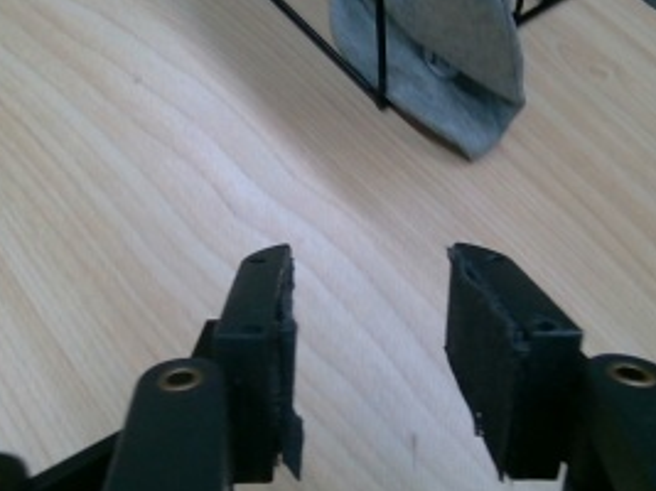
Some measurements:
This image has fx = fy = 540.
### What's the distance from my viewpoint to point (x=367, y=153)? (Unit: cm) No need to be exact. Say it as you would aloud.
Twenty-one centimetres.

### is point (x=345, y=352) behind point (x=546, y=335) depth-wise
Yes.

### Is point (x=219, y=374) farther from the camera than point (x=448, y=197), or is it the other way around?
Point (x=448, y=197).

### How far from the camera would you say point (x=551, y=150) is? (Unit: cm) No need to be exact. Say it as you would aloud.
Twenty-three centimetres.

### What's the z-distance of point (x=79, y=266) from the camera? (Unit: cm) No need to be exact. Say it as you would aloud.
Seventeen centimetres.

